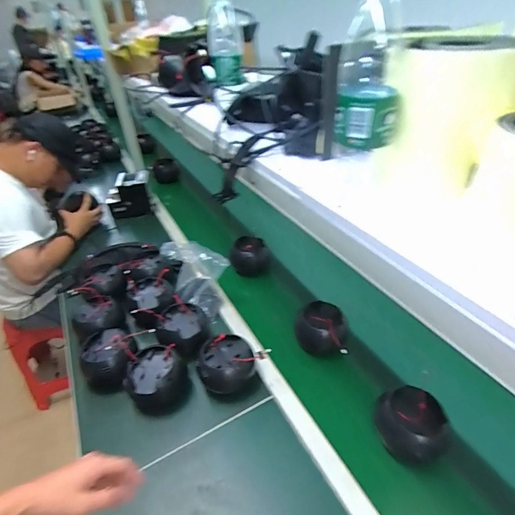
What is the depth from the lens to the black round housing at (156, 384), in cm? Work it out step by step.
Edges: (156, 344), (156, 415)
True span across the line of sight: about 16.1 cm
Span in the image = 415 - 344 = 71 px
Focal length: about 340 px
Distance from the camera = focal length * true span / span in the image = 340 * 16.1 / 71 = 77.1 cm
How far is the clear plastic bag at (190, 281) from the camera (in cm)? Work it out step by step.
Edges: (211, 250), (211, 321)
True span across the line of sight: about 20.2 cm
Span in the image = 321 - 250 = 71 px
Distance from the camera = focal length * true span / span in the image = 340 * 20.2 / 71 = 96.7 cm
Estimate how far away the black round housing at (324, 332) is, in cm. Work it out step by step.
Edges: (320, 300), (320, 357)
True span across the line of sight: about 14.1 cm
Span in the image = 357 - 300 = 57 px
Distance from the camera = focal length * true span / span in the image = 340 * 14.1 / 57 = 84.1 cm
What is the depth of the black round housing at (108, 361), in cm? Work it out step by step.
Edges: (109, 329), (109, 393)
True span across the line of sight: about 15.3 cm
Span in the image = 393 - 329 = 64 px
Distance from the camera = focal length * true span / span in the image = 340 * 15.3 / 64 = 81.3 cm
